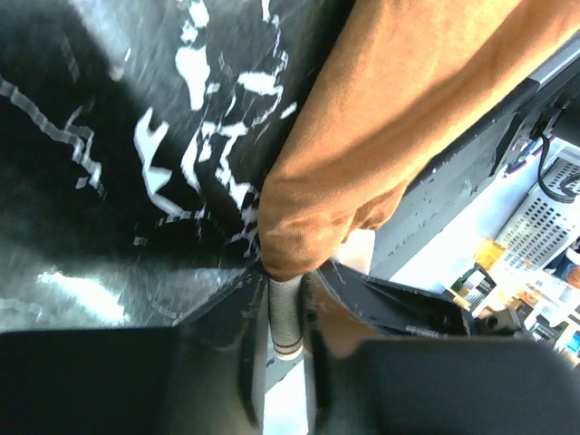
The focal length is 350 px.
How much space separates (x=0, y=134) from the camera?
0.063 m

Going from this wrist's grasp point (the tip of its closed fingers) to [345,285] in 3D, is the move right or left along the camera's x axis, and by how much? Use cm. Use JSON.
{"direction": "right", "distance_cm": 1.9}

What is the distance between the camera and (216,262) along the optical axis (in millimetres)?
133

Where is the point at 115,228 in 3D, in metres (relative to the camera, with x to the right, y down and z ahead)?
(-0.046, 0.002, 0.093)

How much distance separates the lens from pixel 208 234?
0.120 m

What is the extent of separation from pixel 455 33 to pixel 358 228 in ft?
0.269

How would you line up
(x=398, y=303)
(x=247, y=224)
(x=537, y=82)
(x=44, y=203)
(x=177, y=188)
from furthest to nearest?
(x=537, y=82), (x=398, y=303), (x=247, y=224), (x=177, y=188), (x=44, y=203)

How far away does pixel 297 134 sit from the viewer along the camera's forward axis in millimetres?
112

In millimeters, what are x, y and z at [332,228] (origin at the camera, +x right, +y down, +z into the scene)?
(15, 3, 130)

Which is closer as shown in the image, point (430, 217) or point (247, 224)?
point (247, 224)

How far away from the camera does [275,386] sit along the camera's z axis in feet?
0.899

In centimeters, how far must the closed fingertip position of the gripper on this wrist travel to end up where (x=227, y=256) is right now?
2.7

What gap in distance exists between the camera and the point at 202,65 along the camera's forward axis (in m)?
0.081

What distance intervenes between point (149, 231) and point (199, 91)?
0.042 m

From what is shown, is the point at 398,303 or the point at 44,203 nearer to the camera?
the point at 44,203

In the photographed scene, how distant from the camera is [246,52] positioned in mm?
87

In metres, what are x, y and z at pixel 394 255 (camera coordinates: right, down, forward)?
(0.083, 0.028, 0.284)

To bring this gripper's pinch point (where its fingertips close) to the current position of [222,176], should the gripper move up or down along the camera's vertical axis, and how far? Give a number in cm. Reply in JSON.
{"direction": "up", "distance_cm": 3.3}

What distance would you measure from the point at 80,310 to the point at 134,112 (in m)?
0.062

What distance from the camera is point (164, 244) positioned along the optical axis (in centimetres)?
10.9

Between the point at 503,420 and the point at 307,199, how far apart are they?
9.0cm

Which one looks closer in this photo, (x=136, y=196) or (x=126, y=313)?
(x=136, y=196)

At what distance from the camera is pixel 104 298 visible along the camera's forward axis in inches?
4.14

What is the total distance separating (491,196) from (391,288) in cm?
33.0

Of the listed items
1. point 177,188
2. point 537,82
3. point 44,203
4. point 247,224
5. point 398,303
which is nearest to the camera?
point 44,203

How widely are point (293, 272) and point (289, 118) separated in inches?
2.08

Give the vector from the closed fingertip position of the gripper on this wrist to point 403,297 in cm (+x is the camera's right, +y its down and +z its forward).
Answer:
(5.8, 1.9, 2.8)
